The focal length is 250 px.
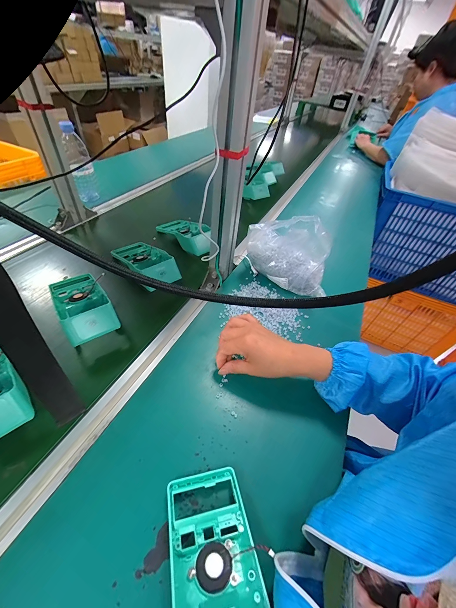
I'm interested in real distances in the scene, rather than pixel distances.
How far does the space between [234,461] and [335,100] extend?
108.27 inches

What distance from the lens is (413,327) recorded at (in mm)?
1284

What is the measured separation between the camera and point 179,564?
242mm

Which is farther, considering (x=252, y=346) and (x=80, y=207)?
(x=80, y=207)

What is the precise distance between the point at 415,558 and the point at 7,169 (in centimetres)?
118.8

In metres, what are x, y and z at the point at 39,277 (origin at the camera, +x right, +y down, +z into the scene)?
(-0.402, -0.057, 0.533)

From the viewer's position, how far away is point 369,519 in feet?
0.65

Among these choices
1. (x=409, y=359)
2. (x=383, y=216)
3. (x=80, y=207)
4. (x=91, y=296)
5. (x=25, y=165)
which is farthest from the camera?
(x=383, y=216)

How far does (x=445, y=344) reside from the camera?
4.095 ft

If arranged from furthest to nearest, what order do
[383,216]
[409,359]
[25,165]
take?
[383,216] > [25,165] > [409,359]

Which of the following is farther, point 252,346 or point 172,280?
point 172,280

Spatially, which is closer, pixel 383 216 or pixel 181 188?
pixel 181 188

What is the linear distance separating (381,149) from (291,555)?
177.2cm

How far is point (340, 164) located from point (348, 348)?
1.44 m

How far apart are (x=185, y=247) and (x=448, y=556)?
23.76 inches

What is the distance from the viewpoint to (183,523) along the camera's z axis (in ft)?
0.85

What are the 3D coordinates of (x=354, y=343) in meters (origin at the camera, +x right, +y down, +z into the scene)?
(0.189, 0.060, 0.374)

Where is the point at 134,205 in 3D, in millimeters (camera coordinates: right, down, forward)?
(-319, -337, 854)

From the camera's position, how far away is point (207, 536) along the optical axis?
259 millimetres

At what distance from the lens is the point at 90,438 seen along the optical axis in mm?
328

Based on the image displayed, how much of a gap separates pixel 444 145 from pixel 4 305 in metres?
1.32

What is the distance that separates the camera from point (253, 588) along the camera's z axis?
9.04 inches

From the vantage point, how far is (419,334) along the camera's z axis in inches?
50.44
